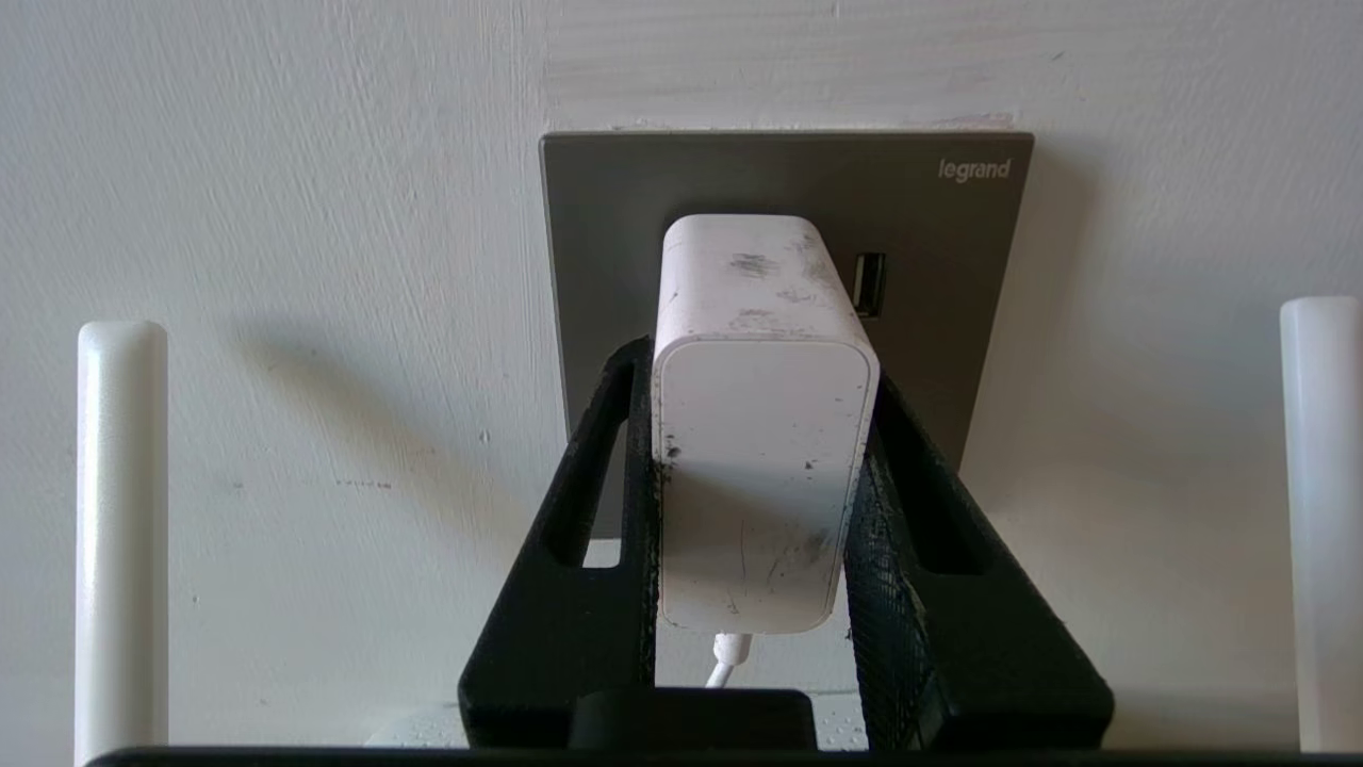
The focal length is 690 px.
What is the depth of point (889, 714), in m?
0.081
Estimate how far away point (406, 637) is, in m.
0.186
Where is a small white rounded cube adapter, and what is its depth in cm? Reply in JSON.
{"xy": [762, 426], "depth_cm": 9.6}
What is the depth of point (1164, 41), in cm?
12.3
